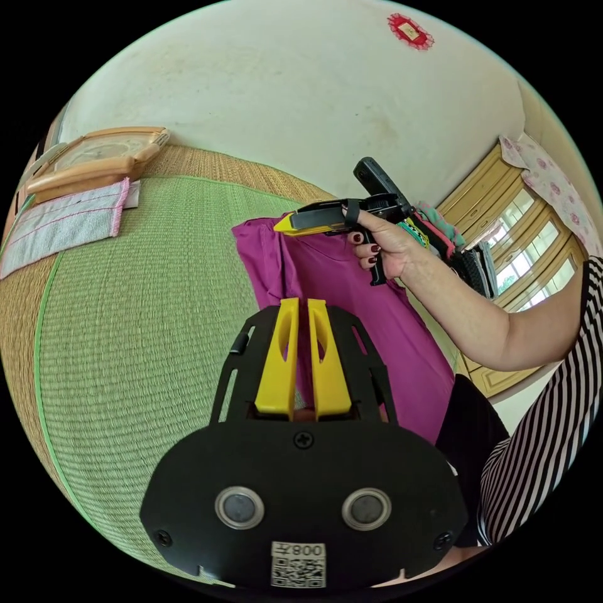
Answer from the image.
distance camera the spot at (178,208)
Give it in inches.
Somewhere near 10.9 in.

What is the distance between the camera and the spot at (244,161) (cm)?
59.1 cm or so.

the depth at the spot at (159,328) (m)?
Its depth is about 0.168 m.

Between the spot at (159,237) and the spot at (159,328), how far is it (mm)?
Estimated: 169 mm.

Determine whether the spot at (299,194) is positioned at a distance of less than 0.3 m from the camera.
No

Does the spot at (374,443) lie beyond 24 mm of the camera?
Yes

